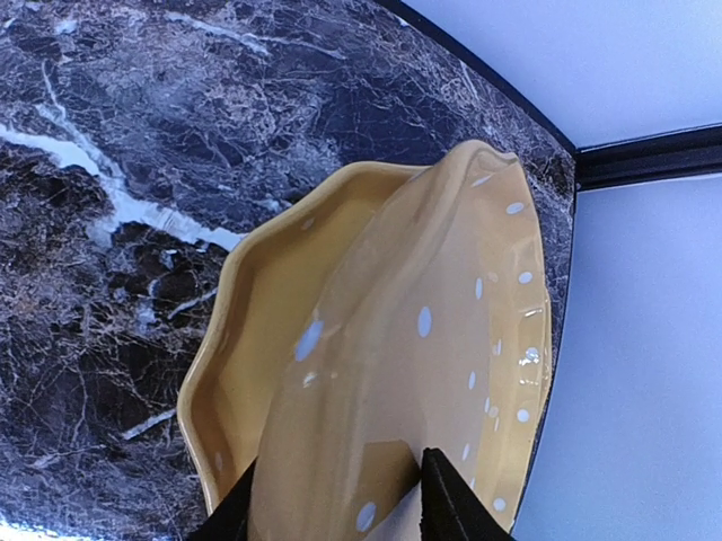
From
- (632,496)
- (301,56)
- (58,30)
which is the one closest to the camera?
(58,30)

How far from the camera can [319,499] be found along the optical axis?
2.42 inches

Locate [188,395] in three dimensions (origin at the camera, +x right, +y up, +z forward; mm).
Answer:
(-56, -43, 121)

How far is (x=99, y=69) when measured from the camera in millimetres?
107

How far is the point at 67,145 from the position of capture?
0.103 meters

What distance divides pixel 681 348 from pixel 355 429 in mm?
304

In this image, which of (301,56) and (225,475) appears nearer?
(225,475)

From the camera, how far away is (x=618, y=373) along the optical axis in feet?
0.864

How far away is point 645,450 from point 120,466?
343 millimetres

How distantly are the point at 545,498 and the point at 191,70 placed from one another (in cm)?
39.8

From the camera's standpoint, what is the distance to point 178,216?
0.125m

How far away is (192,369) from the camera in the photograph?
0.125m

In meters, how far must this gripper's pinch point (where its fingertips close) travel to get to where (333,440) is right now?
0.037

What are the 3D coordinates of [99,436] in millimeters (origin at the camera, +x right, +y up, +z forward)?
(-88, -58, 108)

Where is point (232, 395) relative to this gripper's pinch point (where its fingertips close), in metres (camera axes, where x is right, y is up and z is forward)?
(-0.042, 0.008, 0.035)

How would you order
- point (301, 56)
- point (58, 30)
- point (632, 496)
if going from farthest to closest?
point (632, 496) → point (301, 56) → point (58, 30)

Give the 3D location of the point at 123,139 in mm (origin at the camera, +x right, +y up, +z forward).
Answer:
(-79, 46, 114)

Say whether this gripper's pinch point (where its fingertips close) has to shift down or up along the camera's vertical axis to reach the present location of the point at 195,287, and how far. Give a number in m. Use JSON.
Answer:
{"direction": "up", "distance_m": 0.046}

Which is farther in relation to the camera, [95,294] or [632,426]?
[632,426]

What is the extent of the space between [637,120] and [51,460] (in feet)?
1.379

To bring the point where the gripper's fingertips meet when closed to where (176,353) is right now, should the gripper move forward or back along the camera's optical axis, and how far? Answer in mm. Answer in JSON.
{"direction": "forward", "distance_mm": 31}

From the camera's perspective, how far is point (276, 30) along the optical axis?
14.3 centimetres

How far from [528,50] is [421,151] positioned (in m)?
0.132

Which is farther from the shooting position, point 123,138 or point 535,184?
point 535,184

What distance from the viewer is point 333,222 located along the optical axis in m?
0.143

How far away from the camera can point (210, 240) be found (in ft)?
0.431

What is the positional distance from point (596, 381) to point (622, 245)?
124 mm
